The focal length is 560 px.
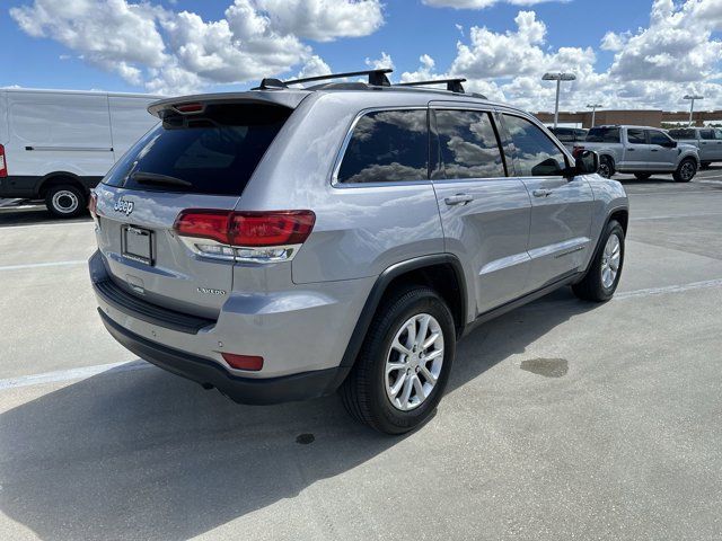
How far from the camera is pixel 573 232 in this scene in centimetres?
435

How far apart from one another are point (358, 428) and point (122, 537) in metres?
1.26

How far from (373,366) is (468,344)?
173 cm

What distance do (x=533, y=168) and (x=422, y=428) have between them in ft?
6.48

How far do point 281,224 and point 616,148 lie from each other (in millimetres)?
17621

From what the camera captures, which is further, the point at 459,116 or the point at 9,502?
the point at 459,116

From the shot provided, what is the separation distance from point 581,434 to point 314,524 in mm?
1517

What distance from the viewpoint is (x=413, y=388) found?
301cm

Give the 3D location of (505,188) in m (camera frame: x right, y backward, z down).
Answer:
(0.90, -3.50, -0.51)

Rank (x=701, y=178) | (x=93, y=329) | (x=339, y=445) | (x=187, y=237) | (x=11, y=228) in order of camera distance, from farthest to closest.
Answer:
(x=701, y=178) → (x=11, y=228) → (x=93, y=329) → (x=339, y=445) → (x=187, y=237)

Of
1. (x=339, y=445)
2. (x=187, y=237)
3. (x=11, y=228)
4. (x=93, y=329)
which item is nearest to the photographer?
(x=187, y=237)

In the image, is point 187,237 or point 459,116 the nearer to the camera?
point 187,237

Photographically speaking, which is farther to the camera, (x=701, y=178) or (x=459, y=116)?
(x=701, y=178)

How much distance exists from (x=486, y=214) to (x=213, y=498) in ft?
6.84

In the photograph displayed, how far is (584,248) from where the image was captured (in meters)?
4.58

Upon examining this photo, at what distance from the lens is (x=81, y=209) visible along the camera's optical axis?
11.1 m

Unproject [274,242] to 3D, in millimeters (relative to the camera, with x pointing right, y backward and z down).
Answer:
(-348, -2275, -111)

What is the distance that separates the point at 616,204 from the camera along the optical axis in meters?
4.94

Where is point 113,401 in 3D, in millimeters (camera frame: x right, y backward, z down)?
(-1477, -3369, 784)

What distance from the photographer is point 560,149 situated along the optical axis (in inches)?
170

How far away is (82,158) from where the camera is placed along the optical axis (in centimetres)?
1079

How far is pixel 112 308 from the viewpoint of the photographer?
292 cm

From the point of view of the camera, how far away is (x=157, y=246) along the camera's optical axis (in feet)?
8.50
